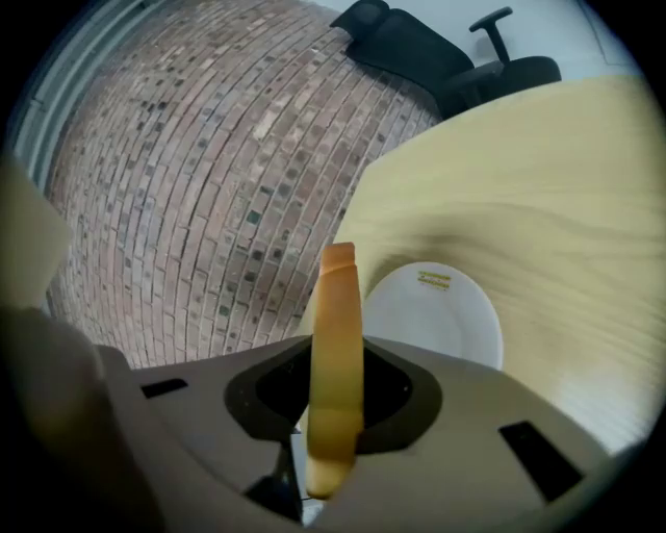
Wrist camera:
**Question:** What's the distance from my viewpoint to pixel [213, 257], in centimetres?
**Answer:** Roughly 48.5 centimetres

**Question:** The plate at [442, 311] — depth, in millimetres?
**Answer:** Roughly 113 millimetres

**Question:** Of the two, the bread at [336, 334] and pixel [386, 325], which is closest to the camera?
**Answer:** The bread at [336, 334]

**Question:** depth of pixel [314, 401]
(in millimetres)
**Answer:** Roughly 62 millimetres

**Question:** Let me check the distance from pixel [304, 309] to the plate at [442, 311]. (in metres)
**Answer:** Roughly 0.604 metres

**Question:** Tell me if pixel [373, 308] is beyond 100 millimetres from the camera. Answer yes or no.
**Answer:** Yes

